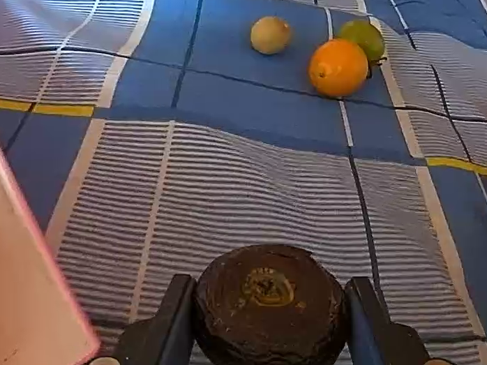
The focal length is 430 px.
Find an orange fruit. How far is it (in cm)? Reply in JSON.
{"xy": [340, 66], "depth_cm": 24.2}
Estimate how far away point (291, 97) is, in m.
0.247
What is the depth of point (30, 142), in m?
0.185
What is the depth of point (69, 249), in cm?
15.2
